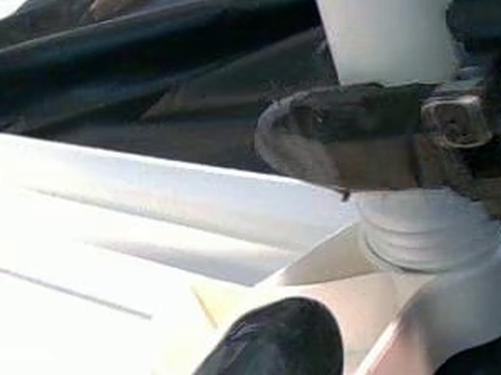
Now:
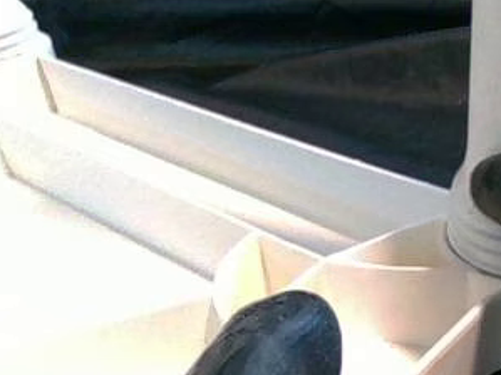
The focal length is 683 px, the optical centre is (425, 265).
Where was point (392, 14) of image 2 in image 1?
[302, 1]
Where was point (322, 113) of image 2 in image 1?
[248, 122]
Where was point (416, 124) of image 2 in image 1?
hidden
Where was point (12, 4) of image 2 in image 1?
out of view
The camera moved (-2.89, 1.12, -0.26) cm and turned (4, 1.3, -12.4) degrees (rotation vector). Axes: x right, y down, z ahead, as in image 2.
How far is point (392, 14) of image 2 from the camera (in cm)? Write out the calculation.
Same point in image 1: (302, 1)
Lens distortion: small
Corrected for the turn = (302, 1) rotated by (-4, -1.3, 12.4) degrees = (343, 32)
Disparity in x = 343 - 392 = -49 px
Pixels from centre = 343 - 425 = -82 px
Depth = (focal length · move right - pixels from centre · move ahead) / disparity = (683 · (-2.89) - (-82) · (-0.26)) / (-49) = (-1973.87 - 21.32) / (-49) = -1995.19 / (-49) = 40.7 cm
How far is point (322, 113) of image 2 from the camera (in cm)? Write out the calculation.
Same point in image 1: (248, 122)
Lens distortion: small
Corrected for the turn = (248, 122) rotated by (-4, -1.3, 12.4) degrees = (264, 134)
Disparity in x = 264 - 322 = -58 px
Pixels from centre = 264 - 425 = -161 px
Depth = (focal length · move right - pixels from centre · move ahead) / disparity = (683 · (-2.89) - (-161) · (-0.26)) / (-58) = (-1973.87 - 41.86) / (-58) = -2015.73 / (-58) = 34.8 cm
